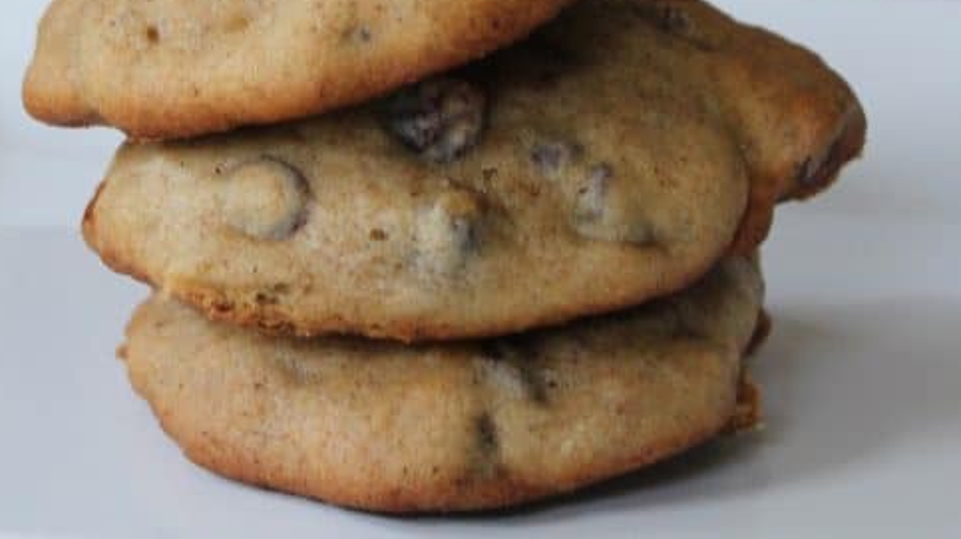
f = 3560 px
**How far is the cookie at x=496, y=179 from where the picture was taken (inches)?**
Roughly 13.4 in

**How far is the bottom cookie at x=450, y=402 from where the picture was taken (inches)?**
Roughly 13.4 in

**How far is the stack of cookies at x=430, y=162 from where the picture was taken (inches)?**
Roughly 13.4 in

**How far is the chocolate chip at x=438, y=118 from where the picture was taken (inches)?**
Roughly 13.4 in

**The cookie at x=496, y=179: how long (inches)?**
Roughly 2.9 in

